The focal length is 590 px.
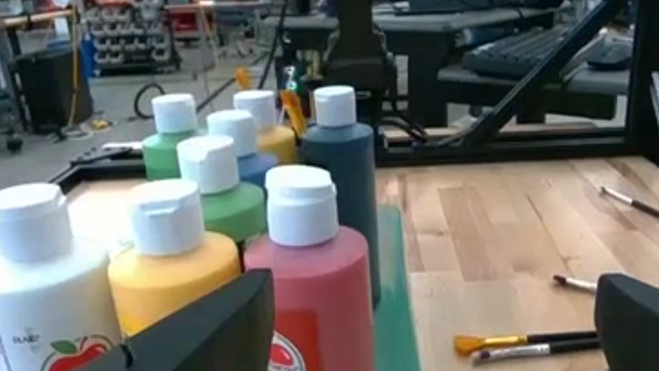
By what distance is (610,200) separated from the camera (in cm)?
62.7

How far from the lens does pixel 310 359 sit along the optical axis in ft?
0.79

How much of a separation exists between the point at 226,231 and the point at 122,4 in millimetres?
4883

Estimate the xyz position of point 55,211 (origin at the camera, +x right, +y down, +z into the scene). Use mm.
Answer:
(-110, 11, 250)

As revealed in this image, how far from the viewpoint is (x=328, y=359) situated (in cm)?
24.0

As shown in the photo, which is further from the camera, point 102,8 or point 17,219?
point 102,8

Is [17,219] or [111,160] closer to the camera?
[17,219]

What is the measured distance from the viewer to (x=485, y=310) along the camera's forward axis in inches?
18.15

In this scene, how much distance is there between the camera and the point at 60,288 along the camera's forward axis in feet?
0.79

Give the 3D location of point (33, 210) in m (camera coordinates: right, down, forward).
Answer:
(-0.116, 0.010, 0.242)

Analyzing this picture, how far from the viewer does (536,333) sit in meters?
0.43

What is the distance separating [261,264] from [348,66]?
48.3 cm

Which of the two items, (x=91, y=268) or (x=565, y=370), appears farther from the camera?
(x=565, y=370)

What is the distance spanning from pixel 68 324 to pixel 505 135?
71.1 cm

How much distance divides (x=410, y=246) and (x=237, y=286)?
48.3 centimetres

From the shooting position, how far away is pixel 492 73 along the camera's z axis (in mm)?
1052

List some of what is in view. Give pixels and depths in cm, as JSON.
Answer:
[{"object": "bottles", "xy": [290, 279], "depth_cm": 23.2}]

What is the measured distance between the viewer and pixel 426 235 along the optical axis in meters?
0.59
